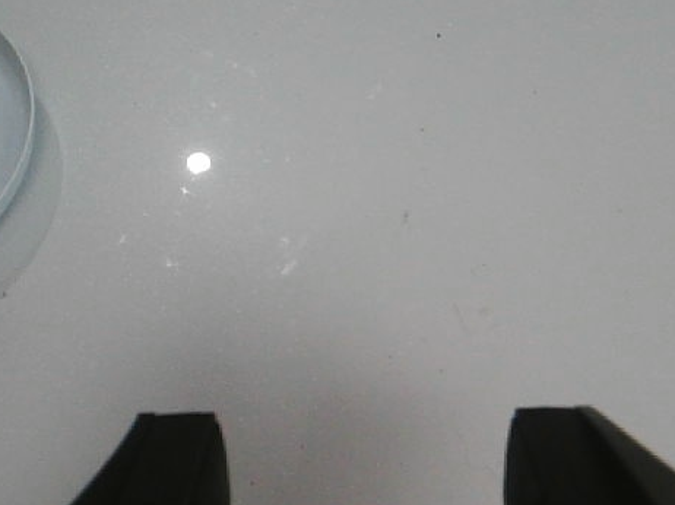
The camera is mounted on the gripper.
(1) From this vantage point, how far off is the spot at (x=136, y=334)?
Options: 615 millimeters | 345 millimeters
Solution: 345 millimeters
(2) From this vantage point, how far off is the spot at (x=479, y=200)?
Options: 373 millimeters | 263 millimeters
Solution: 373 millimeters
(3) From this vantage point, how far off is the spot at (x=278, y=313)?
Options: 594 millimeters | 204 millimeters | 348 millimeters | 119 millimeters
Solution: 348 millimeters
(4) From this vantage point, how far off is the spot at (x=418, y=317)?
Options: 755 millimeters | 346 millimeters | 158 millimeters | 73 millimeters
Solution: 346 millimeters
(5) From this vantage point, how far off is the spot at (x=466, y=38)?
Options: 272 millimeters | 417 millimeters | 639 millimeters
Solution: 417 millimeters
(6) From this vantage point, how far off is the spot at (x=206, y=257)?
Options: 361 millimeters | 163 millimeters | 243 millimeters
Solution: 361 millimeters
